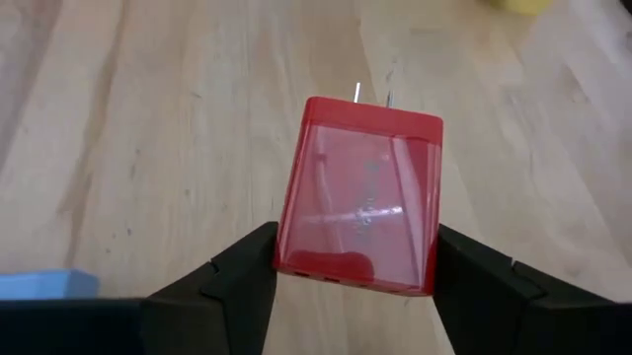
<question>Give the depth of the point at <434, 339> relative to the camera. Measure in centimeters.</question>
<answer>16.8 cm</answer>
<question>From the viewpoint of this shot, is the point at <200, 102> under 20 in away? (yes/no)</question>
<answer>yes</answer>
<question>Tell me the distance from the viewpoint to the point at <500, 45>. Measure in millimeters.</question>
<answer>285 mm</answer>
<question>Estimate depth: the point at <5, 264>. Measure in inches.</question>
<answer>6.3 in</answer>
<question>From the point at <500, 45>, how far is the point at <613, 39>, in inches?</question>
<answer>5.0 in</answer>
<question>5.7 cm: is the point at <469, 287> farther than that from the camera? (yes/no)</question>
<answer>yes</answer>
